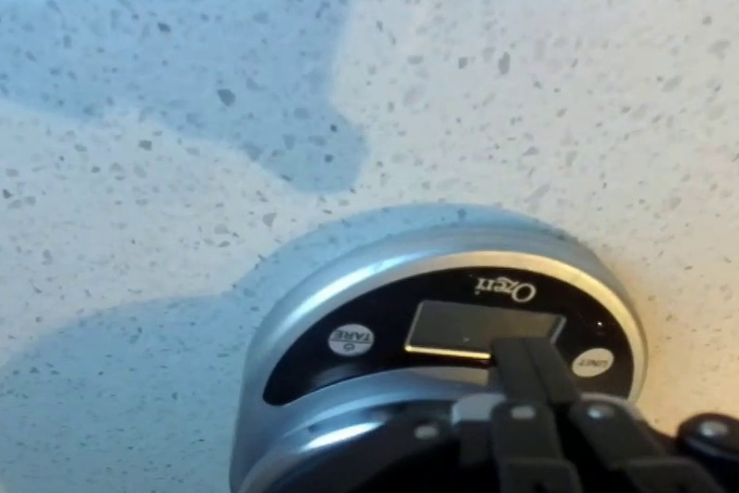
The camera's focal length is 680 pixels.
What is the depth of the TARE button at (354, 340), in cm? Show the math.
True size ≈ 1.5 cm
Endpoints: (327, 340), (374, 340)
Apparent size = 374 - 327 = 47 px
Depth = focal length × true size / apparent size = 680 × 1.5 / 47 = 21.7 cm
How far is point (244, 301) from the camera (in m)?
0.238
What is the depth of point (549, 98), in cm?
19.5
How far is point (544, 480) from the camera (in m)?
0.099
